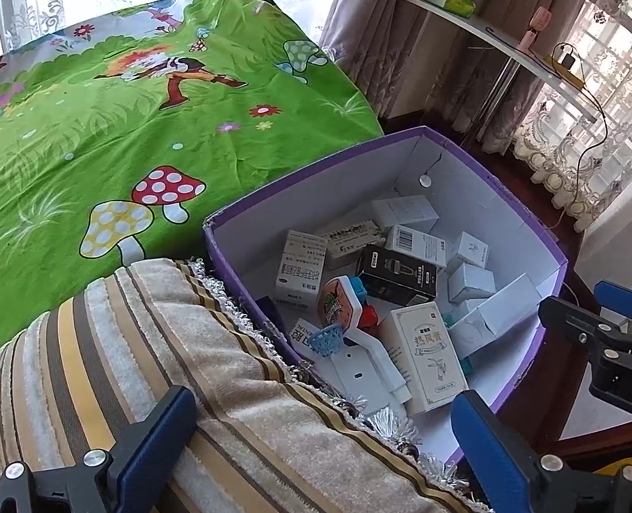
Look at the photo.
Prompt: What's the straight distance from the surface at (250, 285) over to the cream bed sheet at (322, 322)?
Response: I can't see the cream bed sheet here.

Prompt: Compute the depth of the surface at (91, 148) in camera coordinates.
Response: approximately 26.9 centimeters

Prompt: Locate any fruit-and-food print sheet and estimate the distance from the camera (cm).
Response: No fruit-and-food print sheet in view, so I can't say.

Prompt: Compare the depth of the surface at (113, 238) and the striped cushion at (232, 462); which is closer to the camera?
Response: the striped cushion at (232, 462)

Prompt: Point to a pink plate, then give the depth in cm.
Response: No pink plate in view, so I can't say.

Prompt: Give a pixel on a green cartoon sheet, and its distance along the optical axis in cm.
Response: (88, 142), 27.2 centimeters

